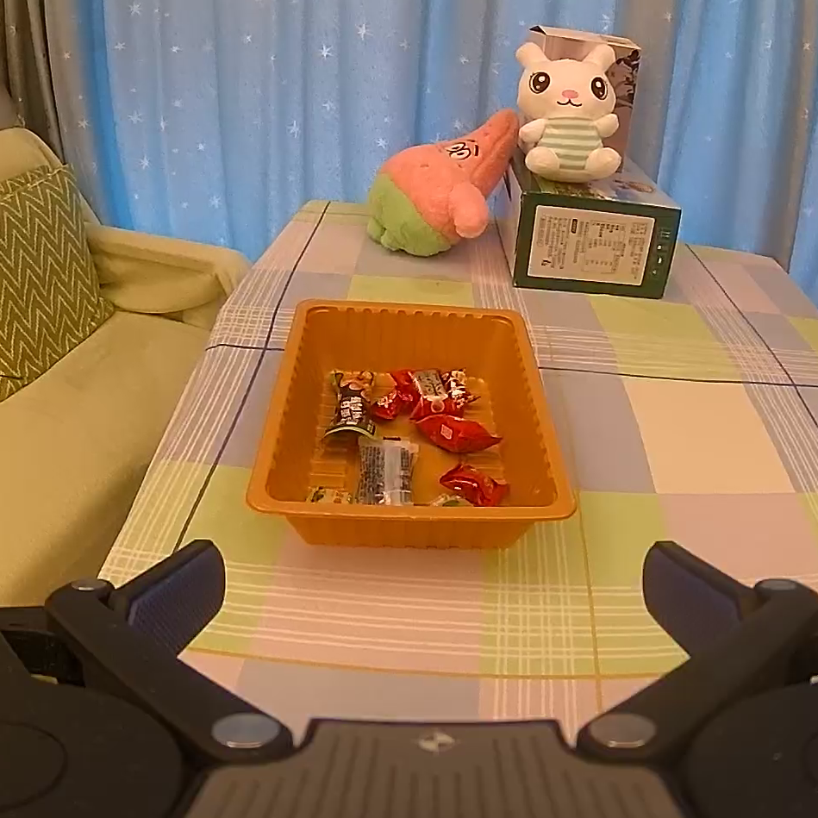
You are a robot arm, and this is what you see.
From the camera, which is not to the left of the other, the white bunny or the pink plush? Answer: the white bunny
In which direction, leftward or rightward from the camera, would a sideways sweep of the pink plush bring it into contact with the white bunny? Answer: rightward
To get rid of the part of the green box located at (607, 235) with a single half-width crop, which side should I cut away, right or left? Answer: right
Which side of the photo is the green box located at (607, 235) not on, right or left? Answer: left
